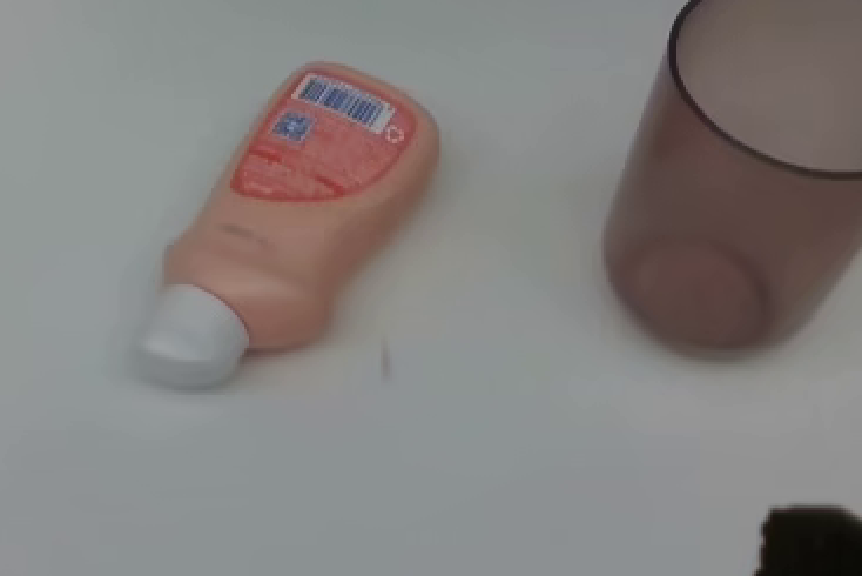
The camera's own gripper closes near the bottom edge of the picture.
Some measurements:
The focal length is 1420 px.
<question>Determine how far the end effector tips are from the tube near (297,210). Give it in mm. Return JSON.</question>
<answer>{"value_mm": 293}</answer>
